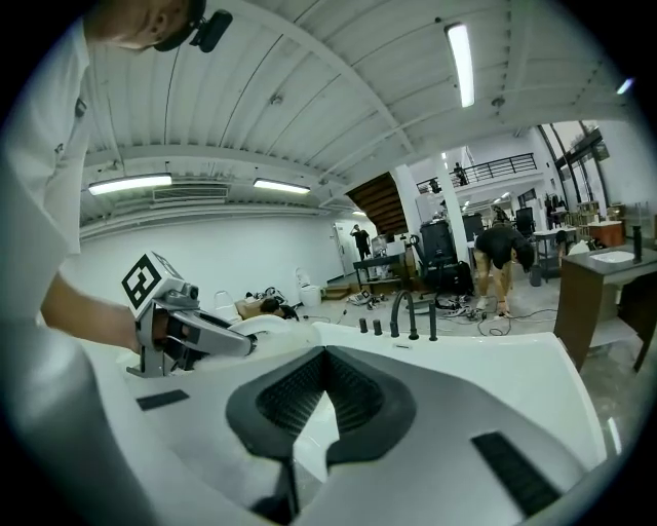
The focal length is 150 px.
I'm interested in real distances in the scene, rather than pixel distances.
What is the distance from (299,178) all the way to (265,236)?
1.559 m

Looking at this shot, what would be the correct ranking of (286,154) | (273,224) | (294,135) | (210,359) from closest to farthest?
(210,359) < (294,135) < (286,154) < (273,224)

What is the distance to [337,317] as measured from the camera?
2676 mm

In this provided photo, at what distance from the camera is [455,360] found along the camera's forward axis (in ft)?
1.619

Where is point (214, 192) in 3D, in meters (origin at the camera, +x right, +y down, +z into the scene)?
(-1.941, -1.311, 2.133)

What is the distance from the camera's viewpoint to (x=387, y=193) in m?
3.635

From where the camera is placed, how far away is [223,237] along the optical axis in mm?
2830

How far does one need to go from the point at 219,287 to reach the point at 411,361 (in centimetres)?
323.9

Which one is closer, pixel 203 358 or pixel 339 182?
pixel 203 358

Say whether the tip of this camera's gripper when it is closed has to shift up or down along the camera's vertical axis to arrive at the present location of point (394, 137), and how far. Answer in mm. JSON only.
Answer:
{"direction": "up", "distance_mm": 2324}

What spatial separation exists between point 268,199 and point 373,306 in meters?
3.352

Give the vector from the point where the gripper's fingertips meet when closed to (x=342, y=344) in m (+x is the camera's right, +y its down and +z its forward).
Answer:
(0.096, 0.428, 0.834)

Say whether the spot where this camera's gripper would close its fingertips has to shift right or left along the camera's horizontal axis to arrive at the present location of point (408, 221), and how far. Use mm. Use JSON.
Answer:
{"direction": "right", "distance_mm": 1679}

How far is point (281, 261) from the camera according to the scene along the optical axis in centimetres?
376.4

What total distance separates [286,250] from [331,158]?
7.780 feet

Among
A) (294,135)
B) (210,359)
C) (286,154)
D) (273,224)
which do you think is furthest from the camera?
(273,224)

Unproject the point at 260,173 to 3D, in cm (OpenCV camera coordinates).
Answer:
(-120.1, -170.3, 235.4)

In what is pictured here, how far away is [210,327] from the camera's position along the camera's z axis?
157 millimetres

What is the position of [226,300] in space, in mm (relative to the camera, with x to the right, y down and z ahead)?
(-1891, 569, 2558)

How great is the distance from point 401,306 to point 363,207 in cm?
313.2

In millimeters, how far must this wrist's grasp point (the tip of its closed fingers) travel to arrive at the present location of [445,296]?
2790

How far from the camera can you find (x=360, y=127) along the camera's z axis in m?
1.795

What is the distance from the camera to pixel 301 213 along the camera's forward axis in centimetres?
424.0

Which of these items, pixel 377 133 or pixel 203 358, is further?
pixel 377 133

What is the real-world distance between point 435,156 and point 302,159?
2.422m

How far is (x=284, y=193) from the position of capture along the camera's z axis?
340.1 cm

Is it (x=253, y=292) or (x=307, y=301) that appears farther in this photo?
(x=307, y=301)
